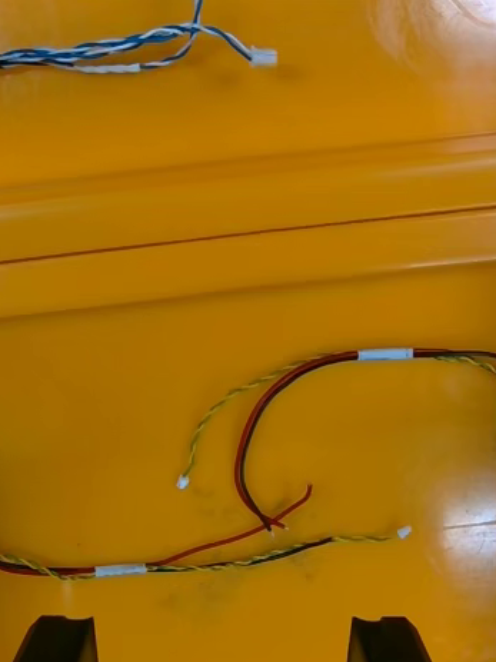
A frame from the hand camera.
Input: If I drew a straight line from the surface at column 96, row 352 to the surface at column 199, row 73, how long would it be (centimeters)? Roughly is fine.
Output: around 11 cm
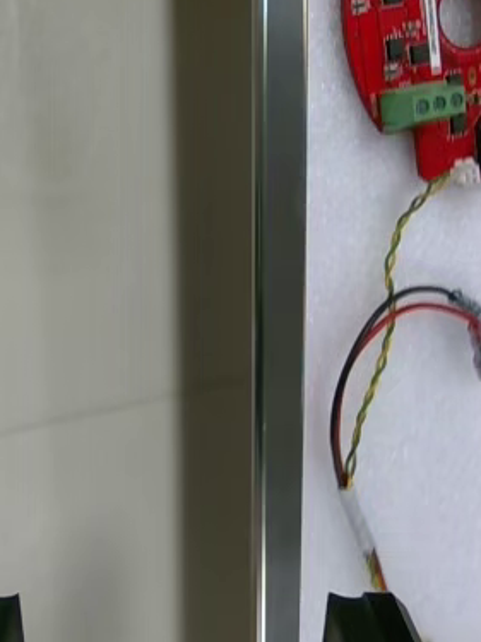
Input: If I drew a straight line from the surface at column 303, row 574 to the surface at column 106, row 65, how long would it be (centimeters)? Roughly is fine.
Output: around 16 cm
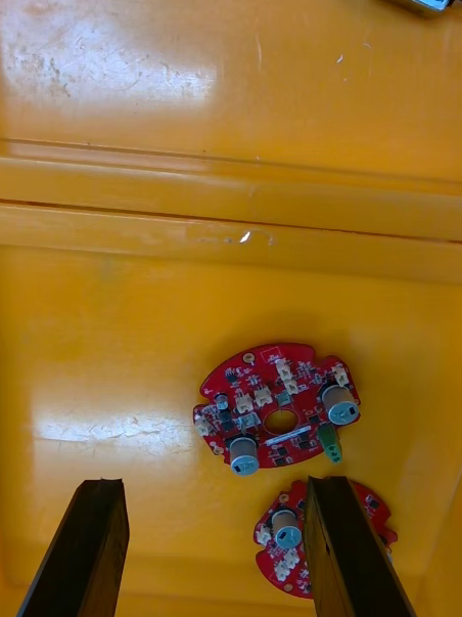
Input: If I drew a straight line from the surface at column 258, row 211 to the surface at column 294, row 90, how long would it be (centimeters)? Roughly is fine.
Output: around 8 cm
